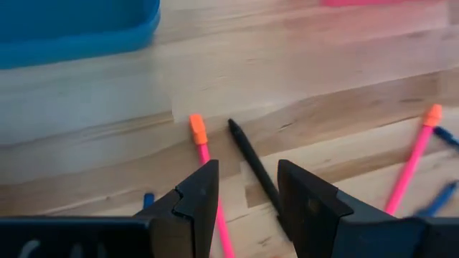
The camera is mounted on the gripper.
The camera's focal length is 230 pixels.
Suppose the image is cut in two down the middle and only the left piece is saved. Is the part of the dark blue bin at (54, 31) in the saved piece?

yes

Moving sideways, through which edge could the dark blue bin at (54, 31) leave the frame only after the longer trip: left or right?

right

